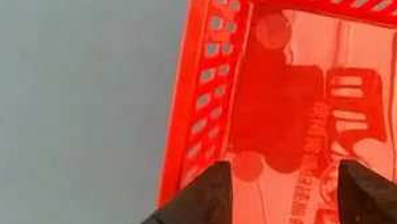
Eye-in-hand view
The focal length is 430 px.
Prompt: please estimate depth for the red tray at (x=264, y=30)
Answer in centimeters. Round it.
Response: Approx. 15 cm

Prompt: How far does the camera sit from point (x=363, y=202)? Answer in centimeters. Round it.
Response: Approx. 9 cm

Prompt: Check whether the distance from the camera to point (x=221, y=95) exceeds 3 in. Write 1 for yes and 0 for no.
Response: 1

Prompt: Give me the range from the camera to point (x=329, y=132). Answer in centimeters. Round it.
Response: Approx. 15 cm

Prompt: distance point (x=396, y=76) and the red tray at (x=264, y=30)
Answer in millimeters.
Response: Approx. 50 mm

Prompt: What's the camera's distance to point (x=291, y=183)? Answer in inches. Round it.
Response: Approx. 6 in

